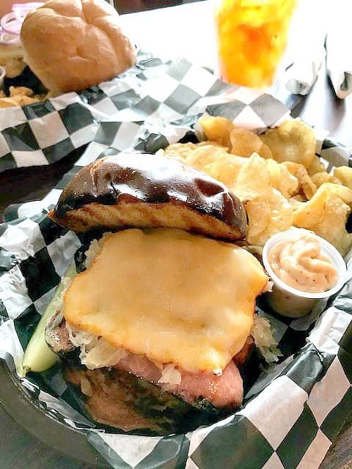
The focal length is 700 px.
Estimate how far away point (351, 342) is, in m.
0.371
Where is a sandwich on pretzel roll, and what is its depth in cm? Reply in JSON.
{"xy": [160, 277], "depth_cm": 36.8}
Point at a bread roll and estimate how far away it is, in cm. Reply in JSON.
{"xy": [149, 198], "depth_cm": 35.9}
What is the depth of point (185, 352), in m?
0.346
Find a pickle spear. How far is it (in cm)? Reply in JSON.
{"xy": [37, 339], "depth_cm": 39.3}
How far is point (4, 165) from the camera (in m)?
0.534
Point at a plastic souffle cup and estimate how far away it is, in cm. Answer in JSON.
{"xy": [291, 294], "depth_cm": 40.1}
